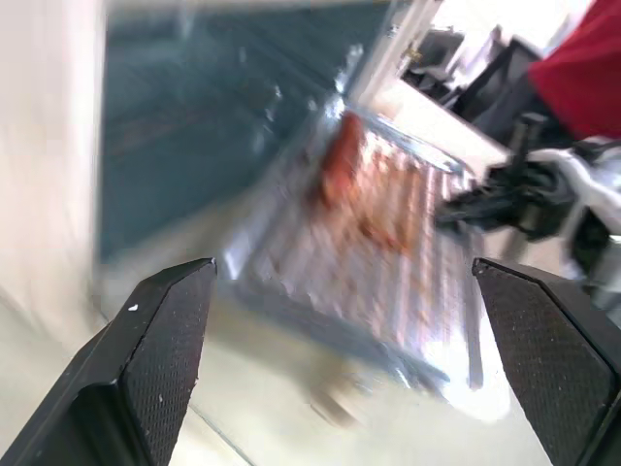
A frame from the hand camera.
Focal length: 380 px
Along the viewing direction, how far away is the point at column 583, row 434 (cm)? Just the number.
6.3
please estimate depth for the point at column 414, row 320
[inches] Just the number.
7.9
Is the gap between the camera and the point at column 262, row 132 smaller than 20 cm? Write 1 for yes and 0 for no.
0
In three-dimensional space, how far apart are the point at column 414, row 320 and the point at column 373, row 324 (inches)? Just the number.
1.1
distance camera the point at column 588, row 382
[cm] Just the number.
6.2
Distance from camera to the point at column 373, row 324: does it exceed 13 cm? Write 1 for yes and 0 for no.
1
